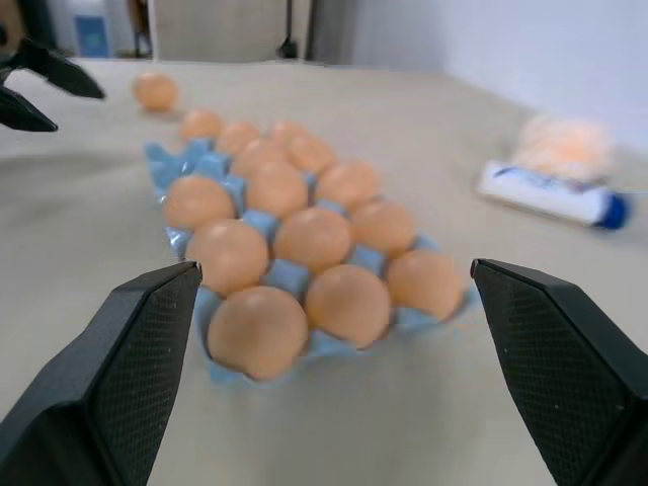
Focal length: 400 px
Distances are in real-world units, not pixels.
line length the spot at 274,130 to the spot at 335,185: 10.2 cm
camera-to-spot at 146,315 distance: 7.1 cm
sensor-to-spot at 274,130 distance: 34.7 cm
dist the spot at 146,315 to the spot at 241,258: 13.2 cm
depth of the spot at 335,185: 27.9 cm
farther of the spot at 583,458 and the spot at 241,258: the spot at 241,258
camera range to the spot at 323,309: 19.0 cm
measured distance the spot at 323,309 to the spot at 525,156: 36.9 cm
